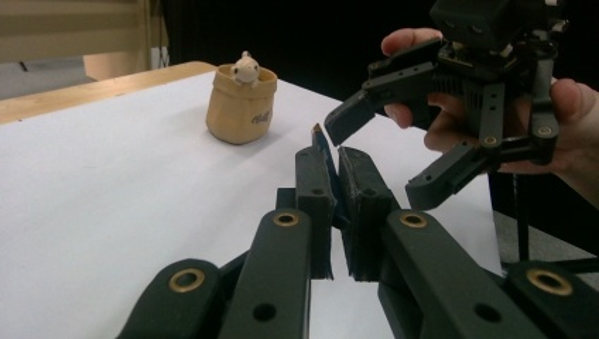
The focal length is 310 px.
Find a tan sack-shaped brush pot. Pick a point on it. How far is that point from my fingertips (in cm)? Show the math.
Where the fingertips would meet: pixel (326, 175), depth ~ 11.2 cm
Tan sack-shaped brush pot: pixel (240, 106), depth ~ 34.8 cm
Ahead = object depth - fingertip depth = 34.8 - 11.2 = 23.6 cm
Right of the fingertips ~ -7.6 cm
Down from the fingertips ~ -7.4 cm
Straight-line distance = sqrt(ahead**2 + right**2 + down**2) = sqrt(23.6**2 + (-7.6)**2 + (-7.4)**2) = 25.9 cm
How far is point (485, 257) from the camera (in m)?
0.293
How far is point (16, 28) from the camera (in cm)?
122.8
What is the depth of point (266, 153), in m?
0.373
